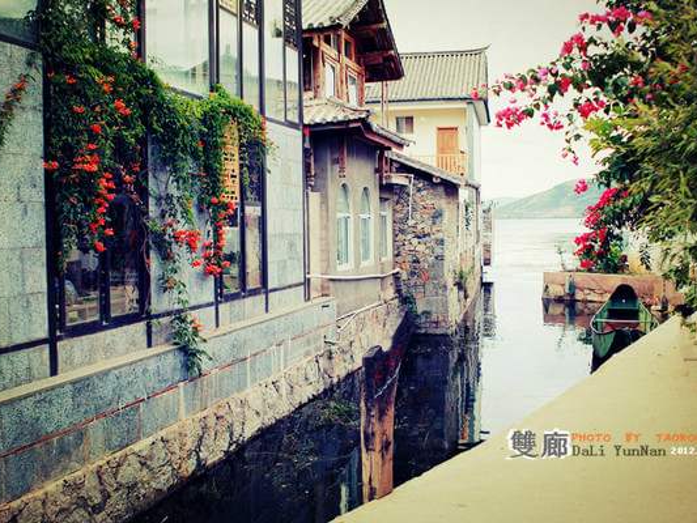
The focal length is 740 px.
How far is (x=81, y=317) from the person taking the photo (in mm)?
7742

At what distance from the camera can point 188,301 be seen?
9.65 meters

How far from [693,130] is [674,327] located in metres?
10.4

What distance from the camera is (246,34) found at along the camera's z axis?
456 inches

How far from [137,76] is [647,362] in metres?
7.55

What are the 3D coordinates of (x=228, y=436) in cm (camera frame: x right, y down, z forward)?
(-168, 243, 1030)

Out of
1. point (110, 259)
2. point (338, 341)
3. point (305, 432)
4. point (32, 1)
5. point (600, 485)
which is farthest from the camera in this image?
point (338, 341)

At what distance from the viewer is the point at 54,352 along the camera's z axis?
23.7ft

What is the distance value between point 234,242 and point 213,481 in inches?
143

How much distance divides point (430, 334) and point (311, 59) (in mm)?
8512

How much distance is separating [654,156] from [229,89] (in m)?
7.66

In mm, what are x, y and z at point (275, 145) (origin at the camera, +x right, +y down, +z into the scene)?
(-1240, -1960, 12503)

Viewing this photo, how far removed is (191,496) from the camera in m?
8.93

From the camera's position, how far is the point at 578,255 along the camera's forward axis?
7548 mm

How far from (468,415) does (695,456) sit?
8.09 meters

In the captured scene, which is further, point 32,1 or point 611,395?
point 611,395

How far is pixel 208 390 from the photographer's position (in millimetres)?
9872

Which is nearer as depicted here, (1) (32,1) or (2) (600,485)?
(2) (600,485)

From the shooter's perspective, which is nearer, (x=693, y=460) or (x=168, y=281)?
(x=693, y=460)

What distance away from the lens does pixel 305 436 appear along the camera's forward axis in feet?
38.5

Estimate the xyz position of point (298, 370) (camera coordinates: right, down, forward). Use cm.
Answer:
(-86, 190, 1282)

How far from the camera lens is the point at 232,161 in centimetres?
1043

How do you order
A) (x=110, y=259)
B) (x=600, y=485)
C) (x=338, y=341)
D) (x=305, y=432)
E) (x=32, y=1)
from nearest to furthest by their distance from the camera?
(x=600, y=485) → (x=32, y=1) → (x=110, y=259) → (x=305, y=432) → (x=338, y=341)
